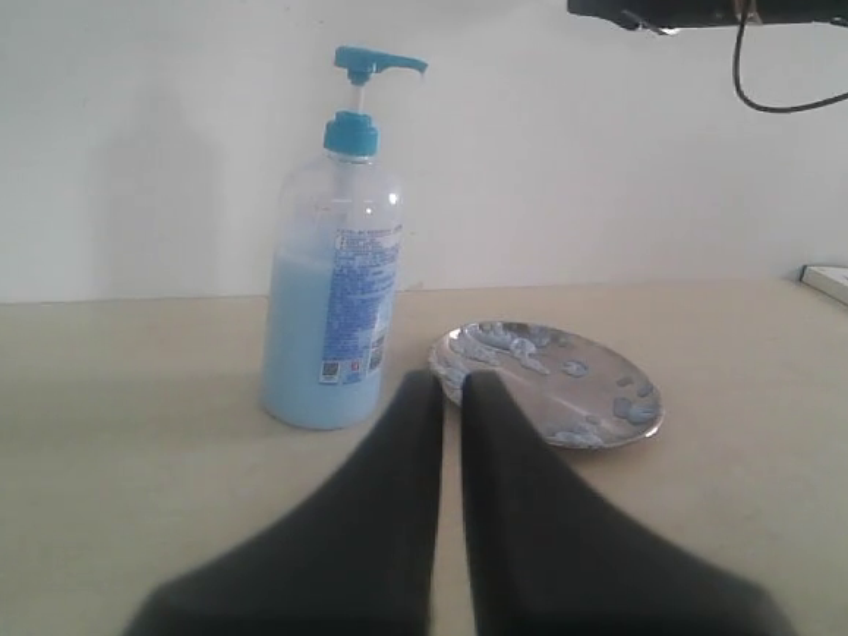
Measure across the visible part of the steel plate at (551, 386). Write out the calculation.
Actual size ≈ 20.5 cm
Edges: (441, 337), (658, 429)
Size in pixels = √((658 − 441)² + (429 − 337)²) = 236 px
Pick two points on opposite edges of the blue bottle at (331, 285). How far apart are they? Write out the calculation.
Actual size ≈ 27.2 cm
Edges: (312, 428), (364, 49)
Size in pixels = √((364 − 312)² + (428 − 49)²) = 383 px
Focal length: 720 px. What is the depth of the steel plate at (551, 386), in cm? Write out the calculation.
Distance from the camera = focal length × actual size / size in pixels = 720 × 20.5 / 236 = 62.5 cm
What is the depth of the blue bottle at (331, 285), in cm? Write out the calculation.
Distance from the camera = focal length × actual size / size in pixels = 720 × 27.2 / 383 = 51.1 cm
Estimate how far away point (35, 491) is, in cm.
42.8
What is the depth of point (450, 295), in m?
0.82
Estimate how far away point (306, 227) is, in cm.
48.6
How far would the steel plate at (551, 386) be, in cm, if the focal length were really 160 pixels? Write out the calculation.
Distance from the camera = focal length × actual size / size in pixels = 160 × 20.5 / 236 = 13.9 cm
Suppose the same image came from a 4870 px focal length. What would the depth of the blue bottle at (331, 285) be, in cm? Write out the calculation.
Distance from the camera = focal length × actual size / size in pixels = 4870 × 27.2 / 383 = 345.9 cm
